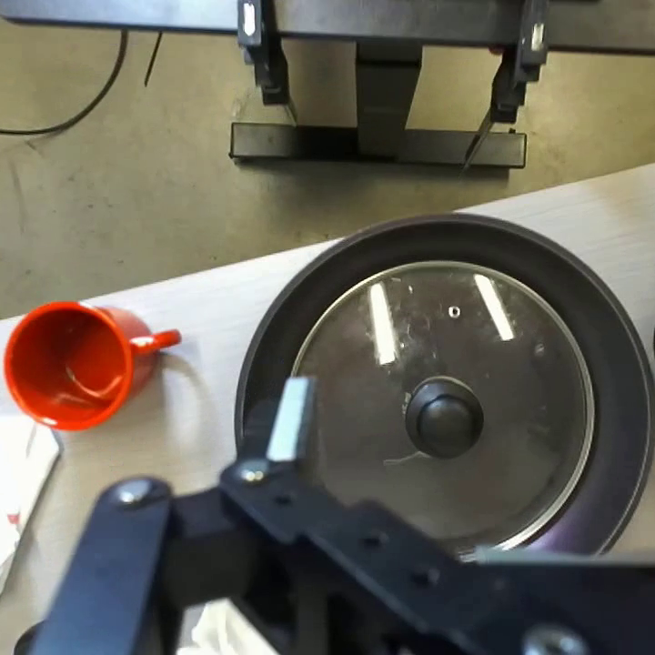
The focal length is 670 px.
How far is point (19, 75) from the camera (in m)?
1.490
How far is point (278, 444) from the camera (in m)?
0.125
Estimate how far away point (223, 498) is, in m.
0.113
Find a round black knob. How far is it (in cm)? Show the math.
Position in the image: (446, 415)
Edge pixels: (444, 377), (444, 458)
Size in pixels = 458 − 377 = 81 px
Physical size ≈ 6.3 cm
Distance from the camera = focal length × physical size / size in pixels = 670 × 6.3 / 81 = 52.1 cm
